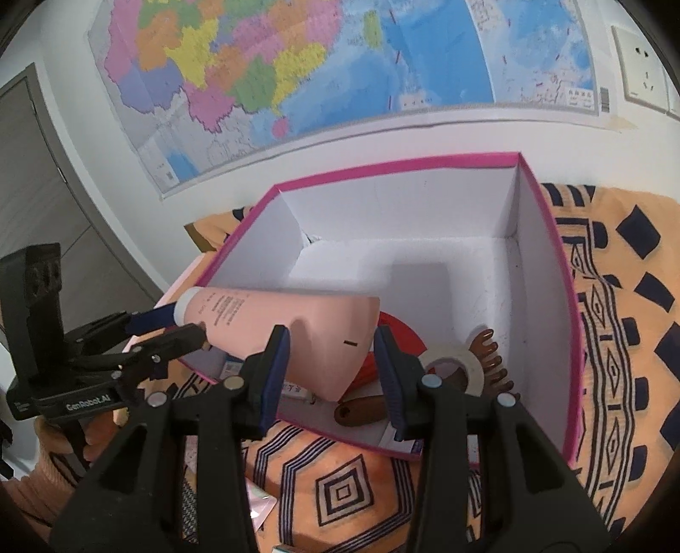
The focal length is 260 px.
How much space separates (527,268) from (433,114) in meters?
0.185

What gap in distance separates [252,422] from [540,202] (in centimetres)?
20.8

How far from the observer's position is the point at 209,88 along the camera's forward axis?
0.313 meters

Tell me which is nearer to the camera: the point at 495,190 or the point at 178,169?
the point at 495,190

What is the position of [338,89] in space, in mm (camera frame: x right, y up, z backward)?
(10, 208, -255)

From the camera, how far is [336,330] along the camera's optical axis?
12.5 centimetres

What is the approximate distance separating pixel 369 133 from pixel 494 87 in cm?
16.1

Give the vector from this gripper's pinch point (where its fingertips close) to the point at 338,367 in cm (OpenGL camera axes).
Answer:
(0.3, -1.2, 0.9)

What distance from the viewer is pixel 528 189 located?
0.164m

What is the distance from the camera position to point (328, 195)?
30.6 centimetres

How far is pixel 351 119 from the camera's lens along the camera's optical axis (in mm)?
280

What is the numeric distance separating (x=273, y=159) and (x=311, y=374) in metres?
0.345

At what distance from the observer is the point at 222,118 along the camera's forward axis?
0.352 meters

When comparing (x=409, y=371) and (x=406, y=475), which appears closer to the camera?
(x=409, y=371)

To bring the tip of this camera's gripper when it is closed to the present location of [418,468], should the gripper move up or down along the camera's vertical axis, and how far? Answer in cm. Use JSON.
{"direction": "down", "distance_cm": 11.0}

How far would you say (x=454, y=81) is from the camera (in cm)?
19.3

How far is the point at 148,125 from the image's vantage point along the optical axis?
0.425 metres

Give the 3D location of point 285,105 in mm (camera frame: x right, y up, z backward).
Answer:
(-58, 215, -297)

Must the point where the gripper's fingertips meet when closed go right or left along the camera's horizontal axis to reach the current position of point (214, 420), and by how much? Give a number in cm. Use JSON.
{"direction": "left", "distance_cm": 3.4}

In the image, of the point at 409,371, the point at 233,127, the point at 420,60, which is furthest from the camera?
the point at 233,127

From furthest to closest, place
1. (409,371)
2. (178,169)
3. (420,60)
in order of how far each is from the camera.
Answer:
1. (178,169)
2. (420,60)
3. (409,371)

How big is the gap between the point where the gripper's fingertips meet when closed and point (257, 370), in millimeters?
53

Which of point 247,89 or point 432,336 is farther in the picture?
point 247,89

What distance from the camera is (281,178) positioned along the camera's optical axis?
399 millimetres

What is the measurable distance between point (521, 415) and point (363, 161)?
32.0cm

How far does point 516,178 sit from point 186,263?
1.006 metres

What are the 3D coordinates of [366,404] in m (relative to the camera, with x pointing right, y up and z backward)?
(0.029, -0.107, -0.182)
